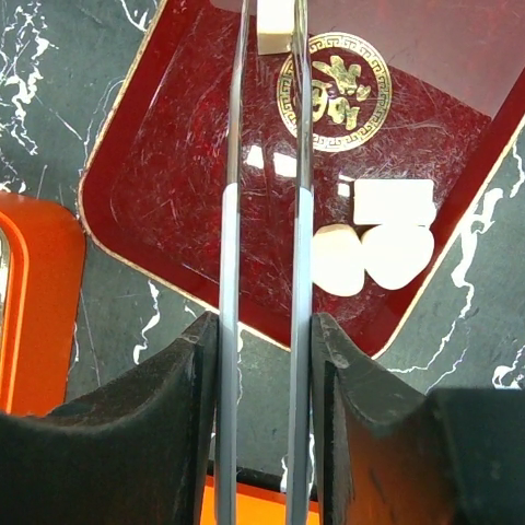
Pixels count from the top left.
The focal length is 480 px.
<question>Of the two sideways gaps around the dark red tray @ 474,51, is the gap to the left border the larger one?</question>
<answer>yes</answer>
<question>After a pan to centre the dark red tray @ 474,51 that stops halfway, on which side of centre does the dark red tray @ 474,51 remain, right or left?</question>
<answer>right</answer>
